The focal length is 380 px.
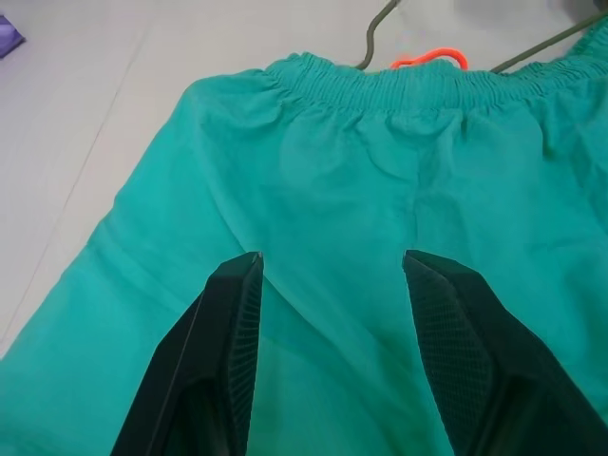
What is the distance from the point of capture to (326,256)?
167mm

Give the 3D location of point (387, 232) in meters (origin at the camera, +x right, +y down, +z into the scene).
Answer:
(0.036, 0.001, 0.167)

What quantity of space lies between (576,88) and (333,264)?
0.148 m

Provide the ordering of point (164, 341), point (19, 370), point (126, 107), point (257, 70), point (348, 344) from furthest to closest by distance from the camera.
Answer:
point (126, 107)
point (257, 70)
point (19, 370)
point (348, 344)
point (164, 341)

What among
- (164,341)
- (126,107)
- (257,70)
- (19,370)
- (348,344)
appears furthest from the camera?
(126,107)

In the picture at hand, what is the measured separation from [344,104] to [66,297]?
184 mm

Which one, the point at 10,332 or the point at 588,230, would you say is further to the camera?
the point at 10,332

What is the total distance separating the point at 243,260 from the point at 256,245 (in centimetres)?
7.7

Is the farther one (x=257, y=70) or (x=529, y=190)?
(x=257, y=70)

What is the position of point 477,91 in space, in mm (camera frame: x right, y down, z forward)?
(89, -71, 192)

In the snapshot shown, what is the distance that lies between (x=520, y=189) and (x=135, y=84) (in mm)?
324

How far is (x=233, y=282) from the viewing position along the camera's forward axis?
80mm

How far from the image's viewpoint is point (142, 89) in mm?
329

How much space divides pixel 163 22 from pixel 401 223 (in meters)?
0.368

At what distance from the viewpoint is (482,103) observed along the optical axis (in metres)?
0.191

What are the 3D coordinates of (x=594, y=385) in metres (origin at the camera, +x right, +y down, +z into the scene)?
(0.096, 0.052, 0.123)

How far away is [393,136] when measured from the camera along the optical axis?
0.635 ft

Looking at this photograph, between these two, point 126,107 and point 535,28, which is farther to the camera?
point 126,107

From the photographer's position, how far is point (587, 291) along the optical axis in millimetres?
137

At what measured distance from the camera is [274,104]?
21.2 cm

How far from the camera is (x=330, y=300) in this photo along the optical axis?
15.5 centimetres

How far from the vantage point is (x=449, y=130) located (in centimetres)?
18.4

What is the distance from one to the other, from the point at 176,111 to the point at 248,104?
0.045m
